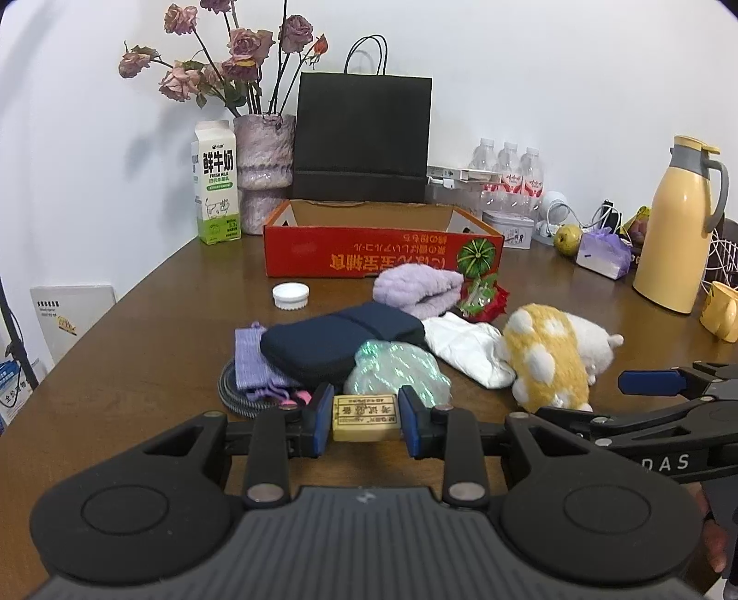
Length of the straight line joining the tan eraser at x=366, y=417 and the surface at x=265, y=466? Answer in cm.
about 7.3 centimetres
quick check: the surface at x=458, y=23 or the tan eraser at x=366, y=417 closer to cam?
the tan eraser at x=366, y=417
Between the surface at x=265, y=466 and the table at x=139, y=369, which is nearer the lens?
the surface at x=265, y=466
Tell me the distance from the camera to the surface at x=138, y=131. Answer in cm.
about 60.7 centimetres
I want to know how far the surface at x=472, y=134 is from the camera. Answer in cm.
about 68.7 centimetres
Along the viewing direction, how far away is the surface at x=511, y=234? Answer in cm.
about 65.5 centimetres
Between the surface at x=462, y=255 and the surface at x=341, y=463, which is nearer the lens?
the surface at x=341, y=463
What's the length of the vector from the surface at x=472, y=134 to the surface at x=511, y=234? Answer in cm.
about 25.1 centimetres
